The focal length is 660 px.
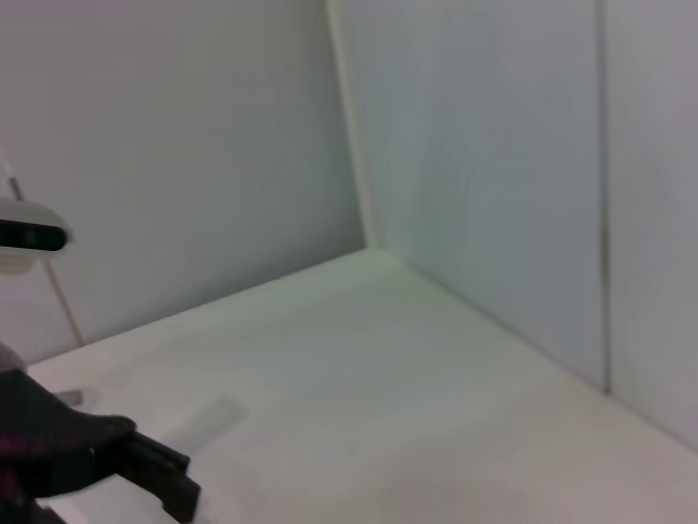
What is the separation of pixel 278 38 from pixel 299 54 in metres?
0.029

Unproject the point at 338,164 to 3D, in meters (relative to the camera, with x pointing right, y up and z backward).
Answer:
(-0.022, 0.122, -0.810)

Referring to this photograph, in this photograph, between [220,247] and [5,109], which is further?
[220,247]

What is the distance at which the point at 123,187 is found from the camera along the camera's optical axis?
0.696 metres

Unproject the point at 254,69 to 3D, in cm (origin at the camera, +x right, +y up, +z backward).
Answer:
(-11.0, 21.0, -71.7)

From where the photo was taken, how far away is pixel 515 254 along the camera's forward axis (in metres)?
0.611

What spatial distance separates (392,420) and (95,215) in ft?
1.233

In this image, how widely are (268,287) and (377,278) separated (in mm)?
137

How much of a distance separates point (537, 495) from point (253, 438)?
24.0cm

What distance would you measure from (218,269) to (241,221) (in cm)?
6.4

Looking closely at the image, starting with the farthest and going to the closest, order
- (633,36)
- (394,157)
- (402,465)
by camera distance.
(394,157) > (402,465) > (633,36)

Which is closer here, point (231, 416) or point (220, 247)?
point (231, 416)

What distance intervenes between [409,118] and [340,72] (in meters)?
0.130

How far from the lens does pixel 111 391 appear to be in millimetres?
675

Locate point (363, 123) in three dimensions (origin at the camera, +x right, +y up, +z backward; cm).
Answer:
(0.9, 16.1, -76.1)

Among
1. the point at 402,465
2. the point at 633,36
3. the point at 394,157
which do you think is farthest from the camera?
the point at 394,157

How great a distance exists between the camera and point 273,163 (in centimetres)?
77.0

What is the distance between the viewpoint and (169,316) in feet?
2.572

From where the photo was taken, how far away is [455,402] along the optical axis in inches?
22.80

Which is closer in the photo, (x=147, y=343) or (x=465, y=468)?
(x=465, y=468)

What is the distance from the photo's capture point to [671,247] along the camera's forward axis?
1.478 ft

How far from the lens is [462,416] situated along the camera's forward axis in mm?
561

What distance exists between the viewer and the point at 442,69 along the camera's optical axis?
59.1cm
